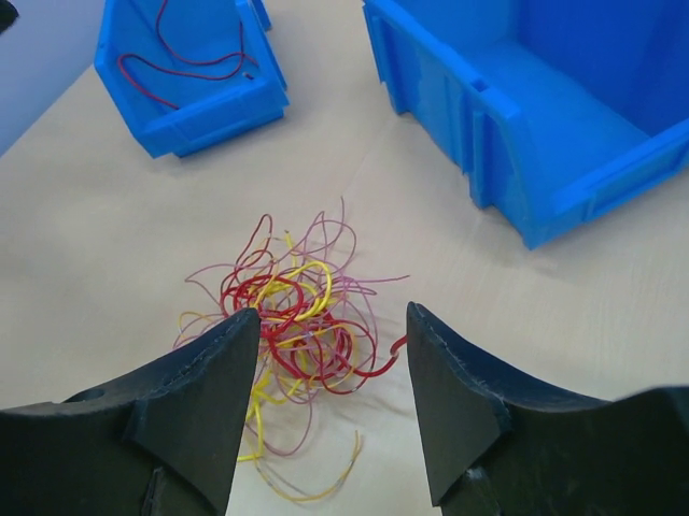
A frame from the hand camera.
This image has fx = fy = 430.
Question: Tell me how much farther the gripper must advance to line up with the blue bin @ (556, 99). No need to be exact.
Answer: About 25 centimetres.

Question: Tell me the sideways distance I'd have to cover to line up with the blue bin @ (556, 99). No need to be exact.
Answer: Right: 18 centimetres.

